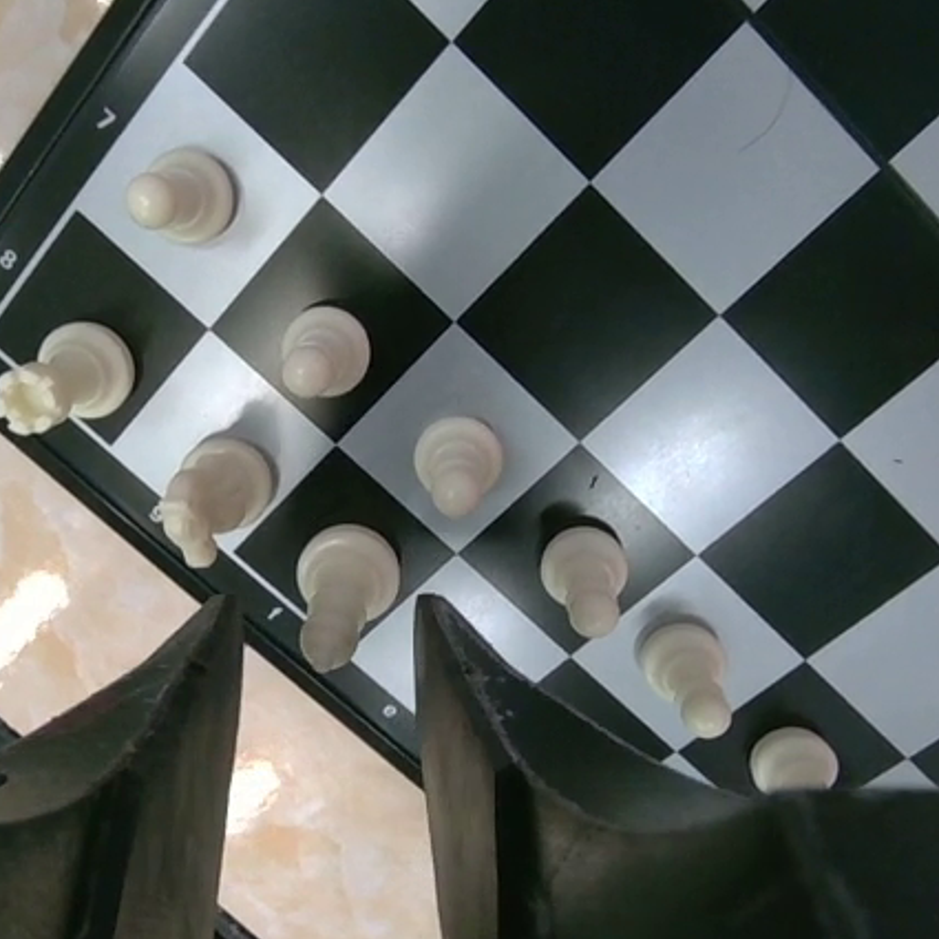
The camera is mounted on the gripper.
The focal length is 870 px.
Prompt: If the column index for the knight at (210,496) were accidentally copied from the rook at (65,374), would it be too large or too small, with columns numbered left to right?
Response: Too small.

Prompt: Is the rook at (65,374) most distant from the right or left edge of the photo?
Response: Right.

